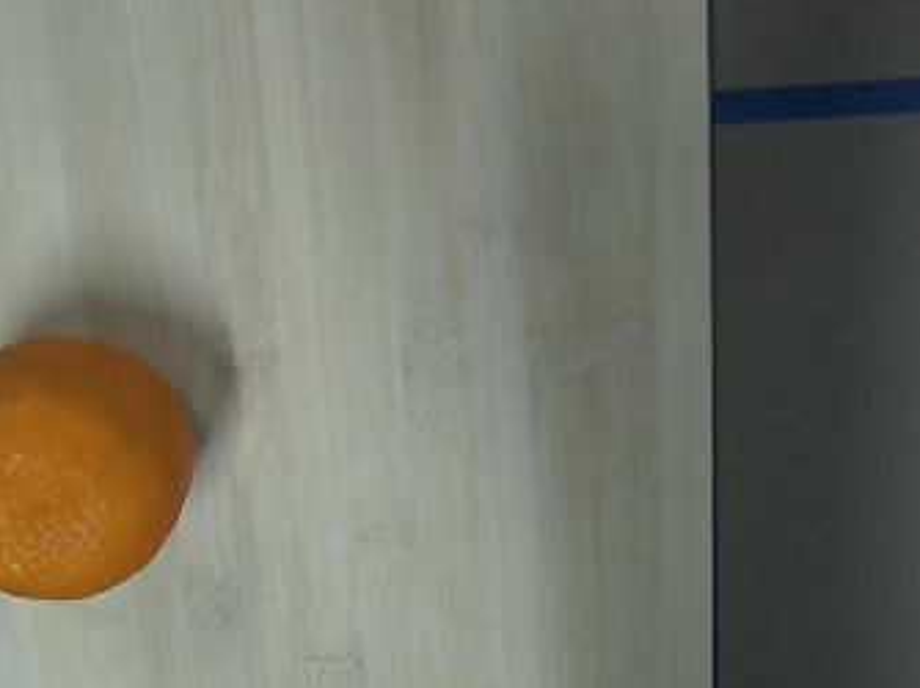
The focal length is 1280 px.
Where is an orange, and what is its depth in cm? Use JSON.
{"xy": [59, 452], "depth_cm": 33.1}
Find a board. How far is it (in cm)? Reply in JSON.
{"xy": [304, 94], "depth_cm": 36.9}
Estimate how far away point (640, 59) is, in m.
0.364
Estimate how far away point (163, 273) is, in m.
0.386
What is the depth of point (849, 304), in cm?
39.4
